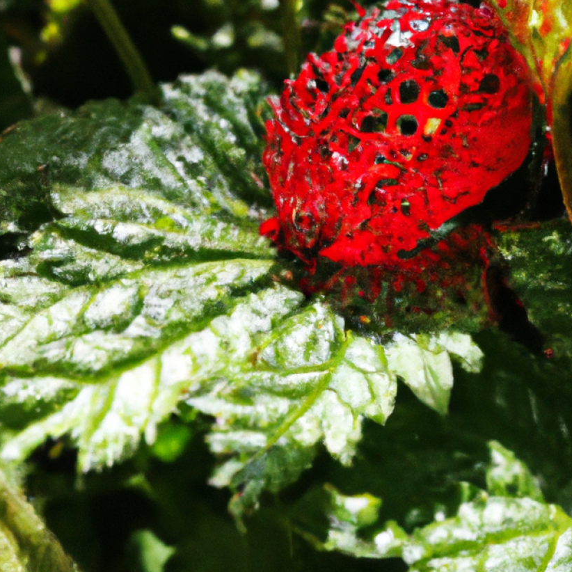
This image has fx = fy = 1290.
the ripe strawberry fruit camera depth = 8.8 cm
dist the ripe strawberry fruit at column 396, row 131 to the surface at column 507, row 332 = 2.3 cm
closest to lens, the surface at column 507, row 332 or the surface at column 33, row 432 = the surface at column 33, row 432
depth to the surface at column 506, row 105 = 8.7 cm
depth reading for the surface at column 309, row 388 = 8.5 cm
